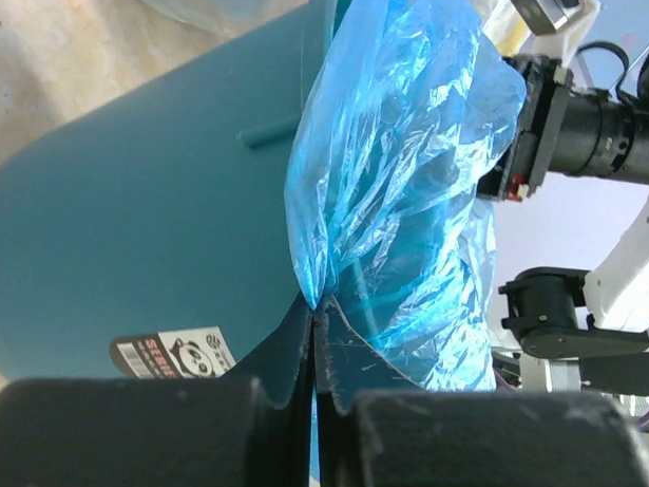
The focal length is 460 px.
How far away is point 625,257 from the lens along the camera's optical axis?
0.443 metres

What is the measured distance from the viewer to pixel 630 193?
0.781 m

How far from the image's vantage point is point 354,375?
0.082 metres

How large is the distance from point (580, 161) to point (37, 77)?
42.6 cm

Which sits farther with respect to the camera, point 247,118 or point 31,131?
point 31,131

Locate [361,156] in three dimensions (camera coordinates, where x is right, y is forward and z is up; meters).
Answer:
(0.011, 0.138, 0.026)

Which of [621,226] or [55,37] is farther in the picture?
[621,226]

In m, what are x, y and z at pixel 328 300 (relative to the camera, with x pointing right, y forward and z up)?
(0.001, 0.133, -0.017)

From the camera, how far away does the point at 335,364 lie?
0.087 m

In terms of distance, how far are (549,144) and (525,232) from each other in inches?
23.77

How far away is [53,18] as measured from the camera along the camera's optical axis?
380 millimetres

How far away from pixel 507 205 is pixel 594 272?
376 mm

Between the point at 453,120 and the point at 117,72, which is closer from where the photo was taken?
the point at 453,120

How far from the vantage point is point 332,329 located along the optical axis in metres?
0.109

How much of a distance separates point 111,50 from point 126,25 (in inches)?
1.58

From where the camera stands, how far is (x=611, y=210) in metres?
0.804

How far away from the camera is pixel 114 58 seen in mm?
441

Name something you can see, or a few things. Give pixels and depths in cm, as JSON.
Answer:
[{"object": "bag", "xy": [399, 167], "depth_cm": 14.7}]
